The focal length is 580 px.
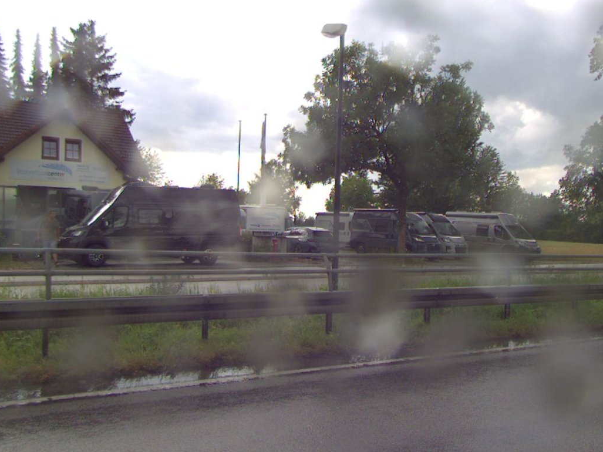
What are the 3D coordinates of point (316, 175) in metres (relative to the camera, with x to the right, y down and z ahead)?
(0.68, -2.36, 28.25)

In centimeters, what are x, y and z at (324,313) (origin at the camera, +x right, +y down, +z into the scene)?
(35, 127, 868)

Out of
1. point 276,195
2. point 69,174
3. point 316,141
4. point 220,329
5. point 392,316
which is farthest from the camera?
point 276,195

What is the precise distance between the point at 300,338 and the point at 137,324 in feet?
7.59

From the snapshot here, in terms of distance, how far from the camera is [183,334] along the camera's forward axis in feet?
25.1

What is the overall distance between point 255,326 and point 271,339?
57cm

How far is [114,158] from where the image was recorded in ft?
104

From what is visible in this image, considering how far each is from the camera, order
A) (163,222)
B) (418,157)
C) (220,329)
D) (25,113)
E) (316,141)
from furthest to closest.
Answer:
(25,113) → (418,157) → (316,141) → (163,222) → (220,329)

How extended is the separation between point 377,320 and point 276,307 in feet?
7.41

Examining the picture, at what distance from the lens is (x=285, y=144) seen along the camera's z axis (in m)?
26.0

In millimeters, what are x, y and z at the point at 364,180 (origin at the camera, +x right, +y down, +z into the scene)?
(4888, -3393, 45284)

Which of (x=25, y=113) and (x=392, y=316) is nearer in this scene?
(x=392, y=316)

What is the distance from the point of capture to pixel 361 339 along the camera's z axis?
805cm

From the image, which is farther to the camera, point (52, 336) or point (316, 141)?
point (316, 141)

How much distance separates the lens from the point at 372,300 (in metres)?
8.69

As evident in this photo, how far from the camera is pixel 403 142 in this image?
25.0m

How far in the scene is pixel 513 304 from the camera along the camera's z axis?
12.1 m

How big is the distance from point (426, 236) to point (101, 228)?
16684 millimetres

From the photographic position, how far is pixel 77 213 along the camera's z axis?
2616 cm

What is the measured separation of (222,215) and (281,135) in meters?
6.26

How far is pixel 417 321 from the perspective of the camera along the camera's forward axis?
9514mm

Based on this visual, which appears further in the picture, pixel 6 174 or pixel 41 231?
pixel 6 174

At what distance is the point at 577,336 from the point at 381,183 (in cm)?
4126
